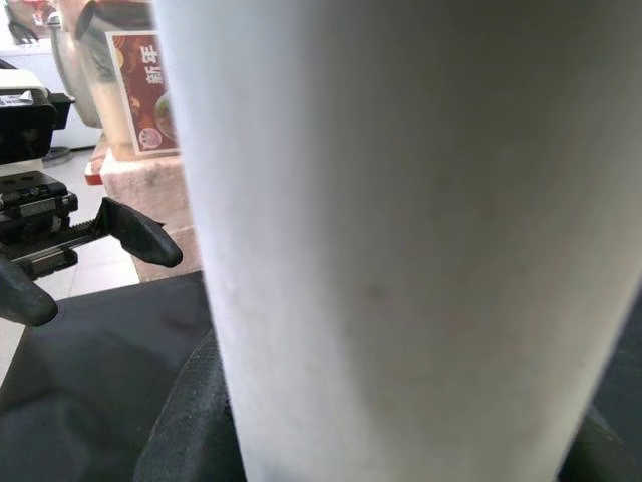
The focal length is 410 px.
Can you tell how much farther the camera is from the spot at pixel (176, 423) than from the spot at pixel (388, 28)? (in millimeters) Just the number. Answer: 22
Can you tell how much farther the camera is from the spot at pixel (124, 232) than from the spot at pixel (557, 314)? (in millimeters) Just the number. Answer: 228
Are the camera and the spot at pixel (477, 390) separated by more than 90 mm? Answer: No.
